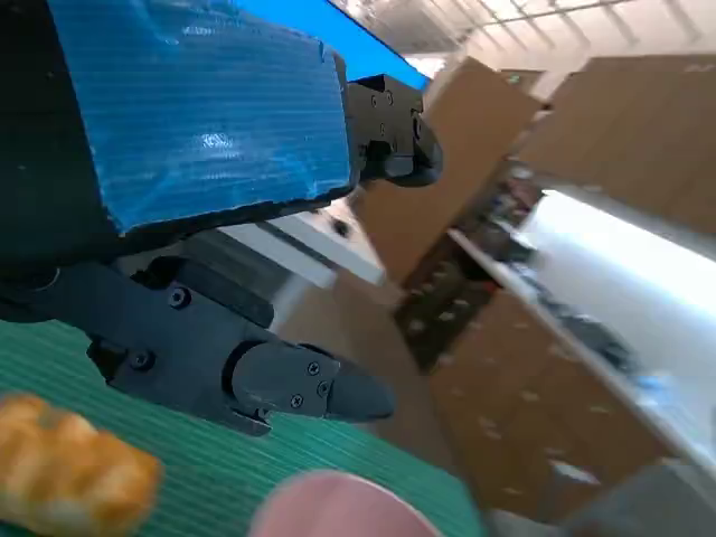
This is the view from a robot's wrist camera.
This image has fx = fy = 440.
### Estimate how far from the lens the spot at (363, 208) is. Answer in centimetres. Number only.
376.4

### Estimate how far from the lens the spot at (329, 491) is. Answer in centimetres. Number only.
31.3

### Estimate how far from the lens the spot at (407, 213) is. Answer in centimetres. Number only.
360.2

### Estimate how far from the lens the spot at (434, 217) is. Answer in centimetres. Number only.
351.8

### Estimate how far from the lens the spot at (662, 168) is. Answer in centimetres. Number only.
220.9

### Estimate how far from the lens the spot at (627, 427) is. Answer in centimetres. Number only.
159.1

